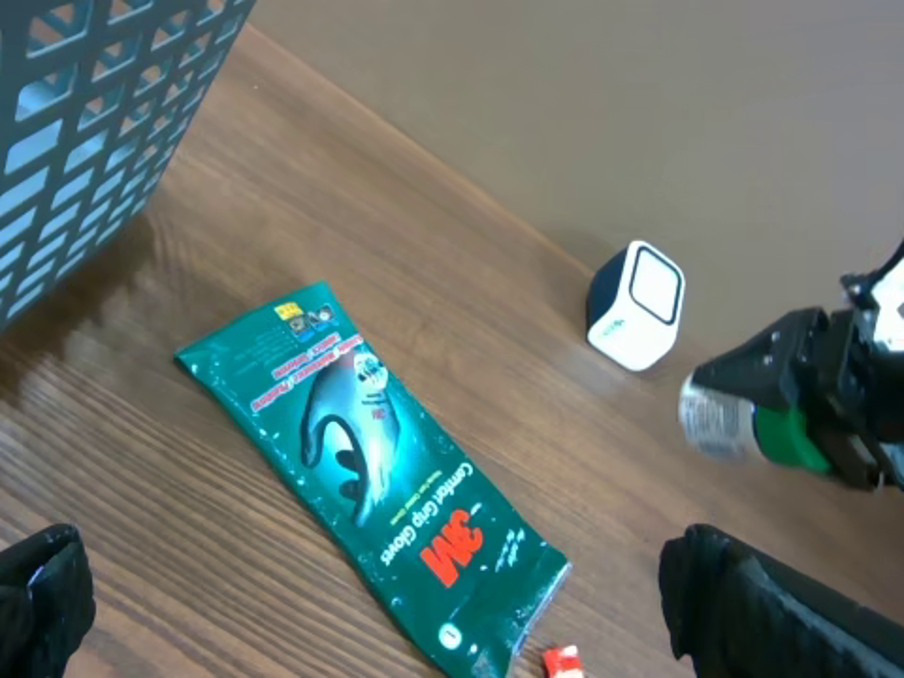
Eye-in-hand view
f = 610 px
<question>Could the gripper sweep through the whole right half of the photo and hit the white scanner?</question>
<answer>yes</answer>
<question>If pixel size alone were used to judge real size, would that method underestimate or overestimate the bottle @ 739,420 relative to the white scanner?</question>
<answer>overestimate</answer>
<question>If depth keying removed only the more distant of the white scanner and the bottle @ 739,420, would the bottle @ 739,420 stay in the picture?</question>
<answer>yes</answer>
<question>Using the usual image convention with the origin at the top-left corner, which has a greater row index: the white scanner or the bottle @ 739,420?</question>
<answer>the bottle</answer>
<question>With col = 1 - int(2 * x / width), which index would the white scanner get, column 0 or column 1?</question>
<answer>column 0</answer>
